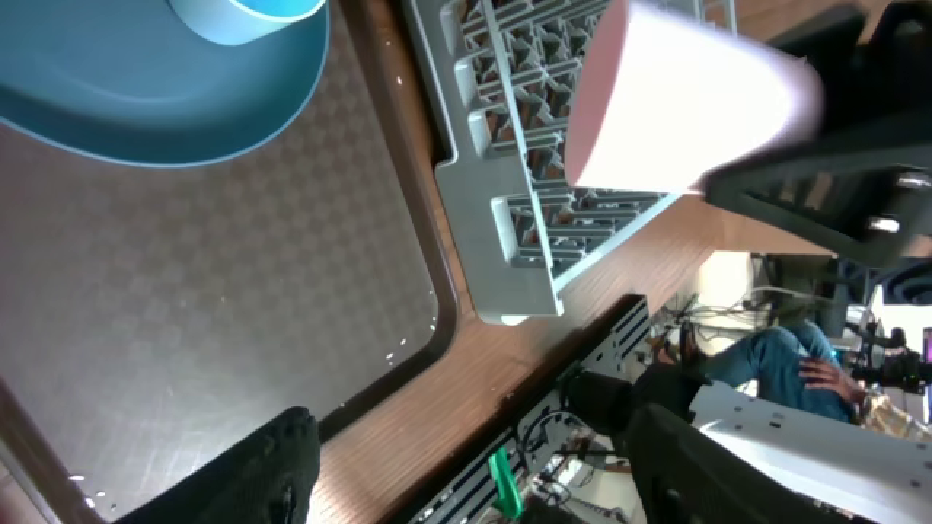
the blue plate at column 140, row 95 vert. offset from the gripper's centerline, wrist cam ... 0.040 m up.
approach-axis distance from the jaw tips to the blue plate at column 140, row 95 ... 0.216 m.
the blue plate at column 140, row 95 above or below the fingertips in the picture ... Above.
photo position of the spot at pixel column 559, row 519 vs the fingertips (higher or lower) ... Lower.
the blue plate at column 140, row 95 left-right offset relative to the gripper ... 0.191 m to the left.
